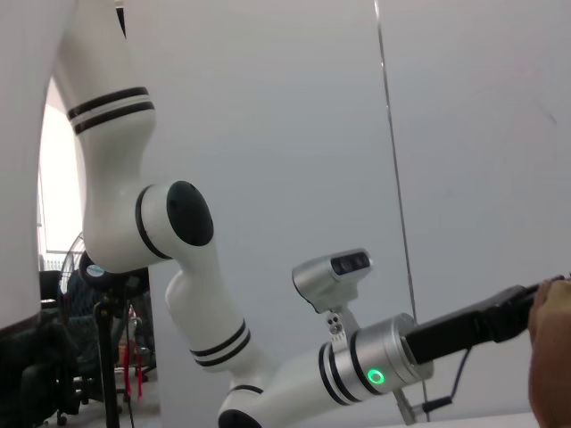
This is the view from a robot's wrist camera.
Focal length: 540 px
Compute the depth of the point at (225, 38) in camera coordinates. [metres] 0.855 m
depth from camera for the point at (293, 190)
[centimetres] 83.0 cm
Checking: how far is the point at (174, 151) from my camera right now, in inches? 33.5 in
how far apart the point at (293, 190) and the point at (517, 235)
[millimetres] 337 mm
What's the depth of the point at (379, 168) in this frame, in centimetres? 82.1 cm
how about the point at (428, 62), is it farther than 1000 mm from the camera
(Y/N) N
